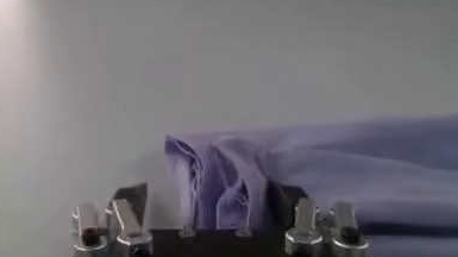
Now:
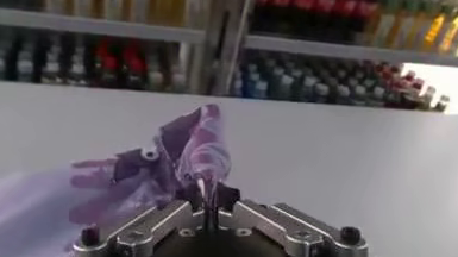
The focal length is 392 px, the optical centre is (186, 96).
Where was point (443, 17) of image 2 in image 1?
out of view
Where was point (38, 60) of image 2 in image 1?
out of view
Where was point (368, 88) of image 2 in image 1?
out of view
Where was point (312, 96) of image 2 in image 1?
hidden
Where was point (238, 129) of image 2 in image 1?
[372, 6]
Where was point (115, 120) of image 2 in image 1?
out of view
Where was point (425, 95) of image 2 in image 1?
out of view
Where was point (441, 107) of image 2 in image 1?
out of view
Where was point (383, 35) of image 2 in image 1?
out of view
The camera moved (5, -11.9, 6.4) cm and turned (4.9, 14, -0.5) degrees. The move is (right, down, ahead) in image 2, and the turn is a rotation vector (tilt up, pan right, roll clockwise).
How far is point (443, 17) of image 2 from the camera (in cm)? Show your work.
Same point in image 1: out of view, so can't triangulate
Depth by eye ≈ 124.6 cm
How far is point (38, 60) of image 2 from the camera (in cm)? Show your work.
Same point in image 1: out of view, so can't triangulate
Depth by eye ≈ 113.4 cm
